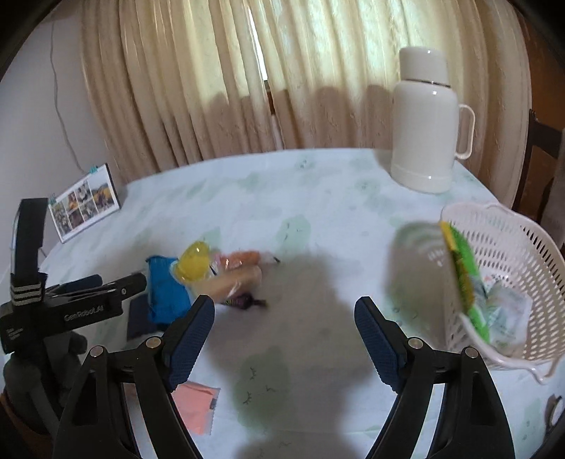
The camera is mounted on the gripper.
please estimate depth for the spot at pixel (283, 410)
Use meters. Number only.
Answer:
0.122
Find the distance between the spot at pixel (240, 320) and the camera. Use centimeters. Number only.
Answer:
19.1
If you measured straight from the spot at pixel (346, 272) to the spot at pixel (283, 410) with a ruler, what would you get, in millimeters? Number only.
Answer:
144
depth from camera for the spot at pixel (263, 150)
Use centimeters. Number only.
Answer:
87.2
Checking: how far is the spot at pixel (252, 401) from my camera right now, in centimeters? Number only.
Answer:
13.0
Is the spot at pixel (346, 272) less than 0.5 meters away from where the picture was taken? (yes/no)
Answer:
yes
